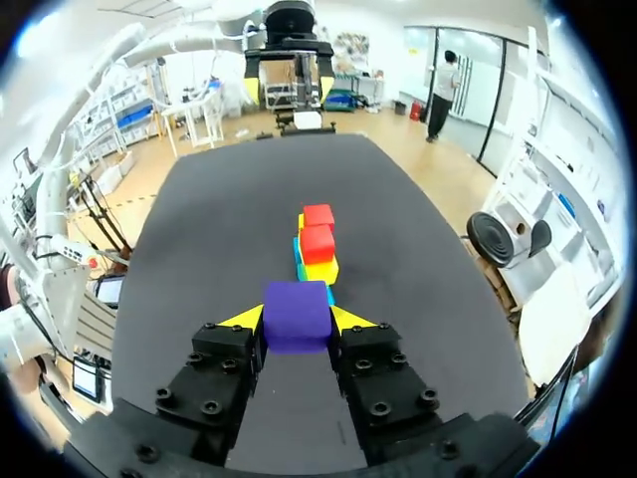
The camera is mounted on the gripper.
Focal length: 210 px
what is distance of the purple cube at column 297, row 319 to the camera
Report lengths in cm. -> The depth is 8.4 cm.
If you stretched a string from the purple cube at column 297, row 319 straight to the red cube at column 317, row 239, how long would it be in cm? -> That's roughly 12.9 cm.
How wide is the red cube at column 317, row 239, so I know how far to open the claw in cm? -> Maybe 3.3 cm.
